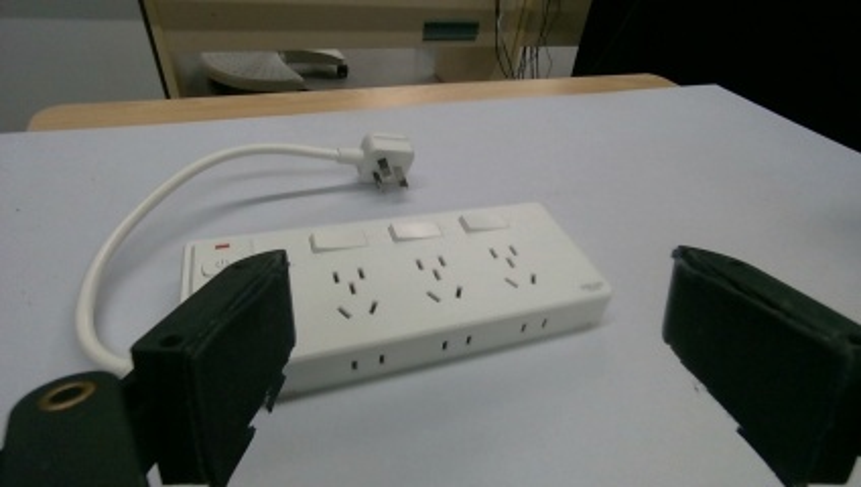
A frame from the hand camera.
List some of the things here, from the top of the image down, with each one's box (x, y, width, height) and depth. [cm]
white office chair: [201, 49, 148, 42]; 166.6 cm
white power strip: [183, 203, 428, 193]; 21.2 cm

